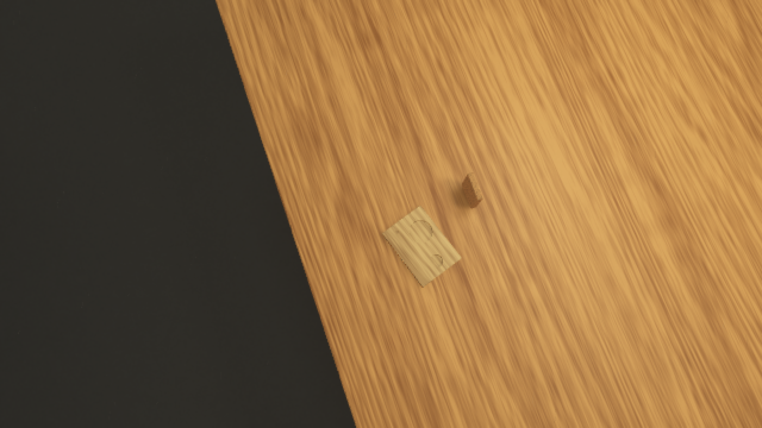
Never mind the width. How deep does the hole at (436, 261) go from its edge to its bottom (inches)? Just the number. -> 0.2
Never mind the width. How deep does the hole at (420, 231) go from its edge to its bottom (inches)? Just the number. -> 0.2
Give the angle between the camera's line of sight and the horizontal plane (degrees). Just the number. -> 78
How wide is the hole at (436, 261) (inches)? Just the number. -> 0.8
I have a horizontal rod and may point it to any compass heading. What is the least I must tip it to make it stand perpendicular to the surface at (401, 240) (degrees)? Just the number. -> 90
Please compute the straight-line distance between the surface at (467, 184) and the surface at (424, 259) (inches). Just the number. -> 5.0
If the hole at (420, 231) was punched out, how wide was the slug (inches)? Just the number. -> 1.4
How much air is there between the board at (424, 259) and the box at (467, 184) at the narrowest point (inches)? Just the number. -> 2.3
